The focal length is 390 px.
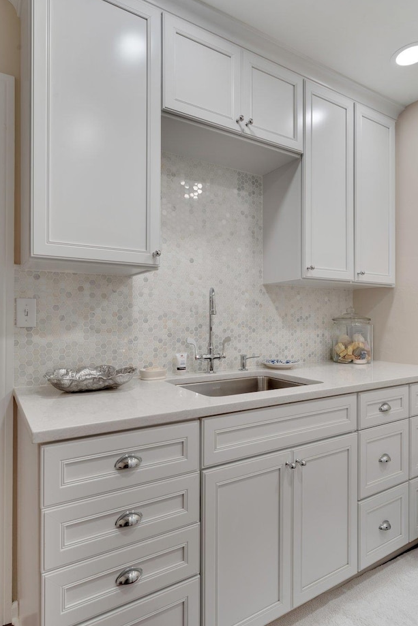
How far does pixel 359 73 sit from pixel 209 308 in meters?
1.61

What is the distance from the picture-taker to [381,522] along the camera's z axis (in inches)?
76.3

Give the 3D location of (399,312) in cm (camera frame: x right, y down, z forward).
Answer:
(129, -1, 262)

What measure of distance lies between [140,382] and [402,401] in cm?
135

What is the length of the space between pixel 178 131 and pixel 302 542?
6.12 ft

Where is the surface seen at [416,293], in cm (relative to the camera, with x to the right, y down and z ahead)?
(135, -13, 252)

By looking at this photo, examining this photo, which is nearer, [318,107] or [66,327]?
[66,327]

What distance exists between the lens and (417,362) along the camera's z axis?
252cm

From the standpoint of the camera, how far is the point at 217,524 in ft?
4.46

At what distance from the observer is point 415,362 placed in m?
2.53

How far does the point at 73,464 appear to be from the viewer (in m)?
1.08

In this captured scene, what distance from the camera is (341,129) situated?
2270mm

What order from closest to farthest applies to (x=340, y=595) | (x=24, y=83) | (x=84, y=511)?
1. (x=84, y=511)
2. (x=24, y=83)
3. (x=340, y=595)

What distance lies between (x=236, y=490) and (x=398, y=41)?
2270 millimetres

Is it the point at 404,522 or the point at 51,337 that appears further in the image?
the point at 404,522

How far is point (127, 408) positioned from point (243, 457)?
0.48 meters

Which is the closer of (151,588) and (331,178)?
(151,588)

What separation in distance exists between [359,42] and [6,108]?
173 centimetres

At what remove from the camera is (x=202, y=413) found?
131 cm

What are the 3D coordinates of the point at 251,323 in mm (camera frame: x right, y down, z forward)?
(250, 64, 2305)

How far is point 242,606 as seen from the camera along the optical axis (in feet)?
4.68

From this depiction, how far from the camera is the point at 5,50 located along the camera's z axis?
1.63m

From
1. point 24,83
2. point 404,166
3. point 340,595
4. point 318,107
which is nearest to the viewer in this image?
point 24,83
